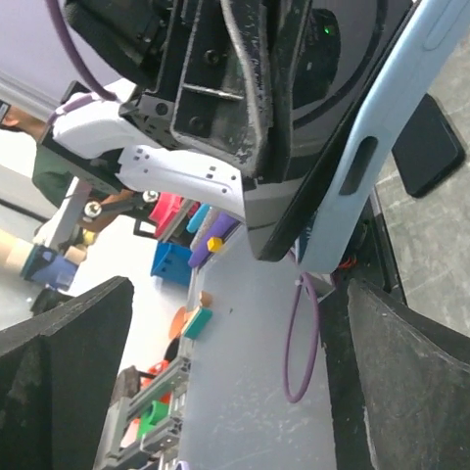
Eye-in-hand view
The black phone at [429, 152] has a depth from the camera of 49 centimetres.
The arm's lateral step to align the jaws with the black phone at [429, 152] is 21 centimetres right.
